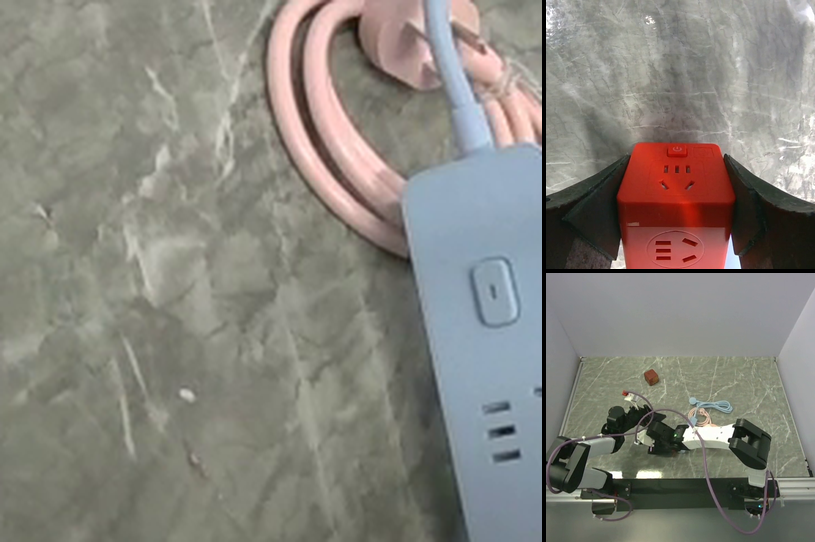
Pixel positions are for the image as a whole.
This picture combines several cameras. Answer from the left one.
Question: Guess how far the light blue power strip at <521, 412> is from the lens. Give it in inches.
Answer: 10.7 in.

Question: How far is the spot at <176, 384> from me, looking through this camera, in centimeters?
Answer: 26.8 cm.

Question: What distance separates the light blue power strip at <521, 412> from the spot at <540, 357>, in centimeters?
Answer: 1.5 cm.

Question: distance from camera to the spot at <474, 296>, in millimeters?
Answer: 281 mm.

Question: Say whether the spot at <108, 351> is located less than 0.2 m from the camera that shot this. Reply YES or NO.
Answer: NO.

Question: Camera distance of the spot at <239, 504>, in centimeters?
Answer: 26.5 cm.

